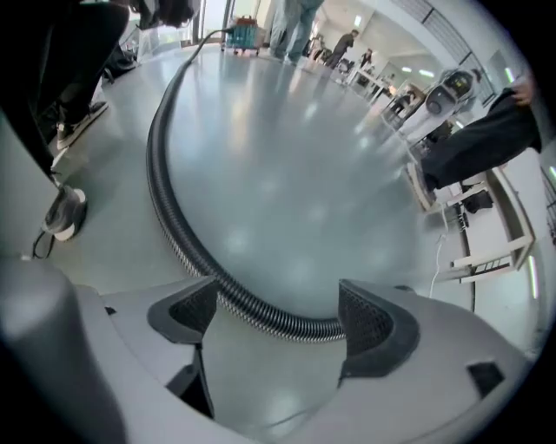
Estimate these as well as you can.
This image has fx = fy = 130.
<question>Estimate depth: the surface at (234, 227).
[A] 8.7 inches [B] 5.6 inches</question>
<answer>[A] 8.7 inches</answer>
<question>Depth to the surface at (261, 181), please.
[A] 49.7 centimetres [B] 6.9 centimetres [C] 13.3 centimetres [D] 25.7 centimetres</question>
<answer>[D] 25.7 centimetres</answer>
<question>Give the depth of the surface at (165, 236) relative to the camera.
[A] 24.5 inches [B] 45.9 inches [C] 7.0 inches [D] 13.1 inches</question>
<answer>[C] 7.0 inches</answer>
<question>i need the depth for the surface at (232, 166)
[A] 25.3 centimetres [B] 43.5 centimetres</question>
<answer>[A] 25.3 centimetres</answer>
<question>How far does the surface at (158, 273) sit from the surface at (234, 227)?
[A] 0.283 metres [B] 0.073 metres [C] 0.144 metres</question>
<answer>[C] 0.144 metres</answer>
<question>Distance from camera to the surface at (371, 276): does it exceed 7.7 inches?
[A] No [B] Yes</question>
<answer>[B] Yes</answer>
